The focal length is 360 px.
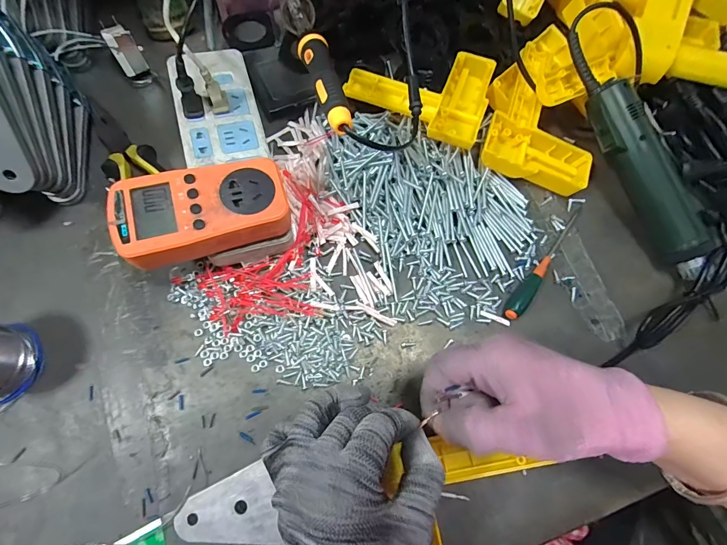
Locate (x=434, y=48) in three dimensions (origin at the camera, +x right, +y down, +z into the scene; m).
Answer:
(0.083, -0.261, 0.419)

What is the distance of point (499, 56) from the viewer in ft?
1.402

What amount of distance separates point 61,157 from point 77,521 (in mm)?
303

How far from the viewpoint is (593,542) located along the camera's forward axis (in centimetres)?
34.5

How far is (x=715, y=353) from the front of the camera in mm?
347

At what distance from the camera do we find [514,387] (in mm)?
216

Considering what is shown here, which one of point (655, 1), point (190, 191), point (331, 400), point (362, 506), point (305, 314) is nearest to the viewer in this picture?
point (362, 506)

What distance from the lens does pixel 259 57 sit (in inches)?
15.63

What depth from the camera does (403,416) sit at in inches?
8.86

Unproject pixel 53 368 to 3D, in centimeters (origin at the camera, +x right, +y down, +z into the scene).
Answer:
(-26.3, 8.2, 30.5)

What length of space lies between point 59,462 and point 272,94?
38.8cm

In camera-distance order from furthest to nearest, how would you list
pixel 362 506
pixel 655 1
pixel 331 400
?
pixel 655 1, pixel 331 400, pixel 362 506

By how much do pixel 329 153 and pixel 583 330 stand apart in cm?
30.5

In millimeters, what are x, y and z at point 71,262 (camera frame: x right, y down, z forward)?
(-270, -9, 333)

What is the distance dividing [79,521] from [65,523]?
0.010m

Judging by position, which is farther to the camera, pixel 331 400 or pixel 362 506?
pixel 331 400

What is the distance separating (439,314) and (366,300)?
2.76 inches

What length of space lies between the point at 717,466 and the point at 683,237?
0.749 ft

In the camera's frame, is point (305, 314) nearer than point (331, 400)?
No

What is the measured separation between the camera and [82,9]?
398mm

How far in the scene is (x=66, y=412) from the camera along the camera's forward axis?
297mm

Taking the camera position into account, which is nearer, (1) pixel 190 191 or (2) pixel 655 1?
(1) pixel 190 191

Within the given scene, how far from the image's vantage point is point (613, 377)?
8.56 inches
